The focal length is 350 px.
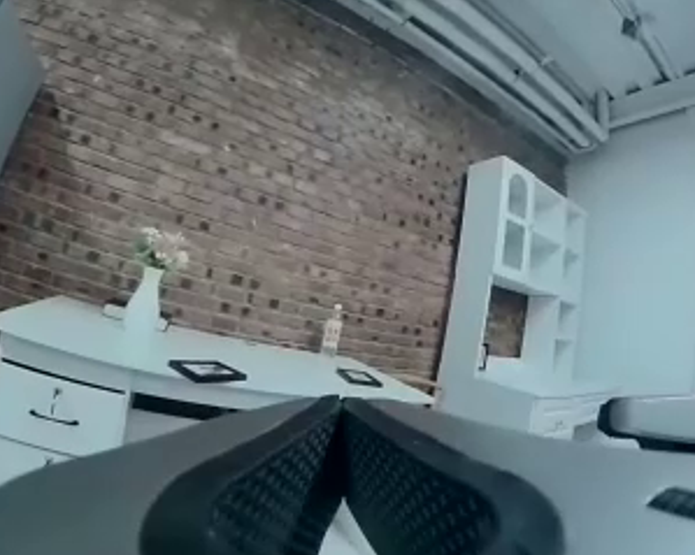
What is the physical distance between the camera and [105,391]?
28.67 inches

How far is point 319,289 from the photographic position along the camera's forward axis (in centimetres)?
159.8

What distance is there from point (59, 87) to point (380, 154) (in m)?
1.500

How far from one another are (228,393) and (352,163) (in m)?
1.204

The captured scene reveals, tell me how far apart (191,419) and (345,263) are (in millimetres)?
926

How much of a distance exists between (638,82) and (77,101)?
356.2 cm

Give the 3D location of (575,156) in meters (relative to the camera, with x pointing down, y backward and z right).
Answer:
(-0.975, -2.577, 1.978)

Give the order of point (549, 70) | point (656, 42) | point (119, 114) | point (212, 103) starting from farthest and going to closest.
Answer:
point (549, 70) > point (656, 42) > point (212, 103) > point (119, 114)

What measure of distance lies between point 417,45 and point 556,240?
151.5 cm

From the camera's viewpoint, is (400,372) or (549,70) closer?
(400,372)

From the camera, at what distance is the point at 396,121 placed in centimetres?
177.0

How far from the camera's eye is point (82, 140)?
3.543 feet

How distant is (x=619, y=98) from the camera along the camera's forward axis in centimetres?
217.3

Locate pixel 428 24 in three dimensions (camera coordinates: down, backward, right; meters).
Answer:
(-1.366, -1.566, 0.454)

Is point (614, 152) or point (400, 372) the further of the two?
point (614, 152)

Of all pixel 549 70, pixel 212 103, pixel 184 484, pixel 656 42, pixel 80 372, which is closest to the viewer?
pixel 184 484

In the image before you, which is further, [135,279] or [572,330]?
[572,330]

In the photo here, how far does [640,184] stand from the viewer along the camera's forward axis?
207.3 cm

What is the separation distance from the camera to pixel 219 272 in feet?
4.534

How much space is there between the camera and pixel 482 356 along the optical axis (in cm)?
176.9

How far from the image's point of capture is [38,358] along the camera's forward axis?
0.646 m

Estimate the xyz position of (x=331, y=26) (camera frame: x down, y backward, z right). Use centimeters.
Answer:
(-132.3, -155.3, -8.9)

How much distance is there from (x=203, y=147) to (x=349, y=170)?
69.8 cm
